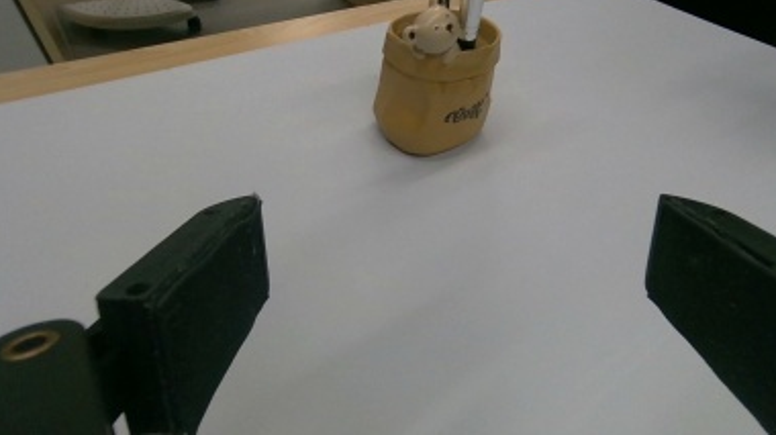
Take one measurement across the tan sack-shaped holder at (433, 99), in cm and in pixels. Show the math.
Real size ≈ 7.5 cm
Edges: (380, 75), (489, 93)
Size in the image = √((489 − 380)² + (93 − 75)²) = 110 px
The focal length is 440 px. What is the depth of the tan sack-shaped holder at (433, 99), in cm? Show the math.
Distance = focal length × real size / size in the image = 440 × 7.5 / 110 = 30.0 cm
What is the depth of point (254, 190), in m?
0.281
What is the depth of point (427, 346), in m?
0.212
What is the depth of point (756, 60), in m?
0.478
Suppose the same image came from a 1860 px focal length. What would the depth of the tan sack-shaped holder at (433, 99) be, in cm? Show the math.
Distance = focal length × real size / size in the image = 1860 × 7.5 / 110 = 126.8 cm
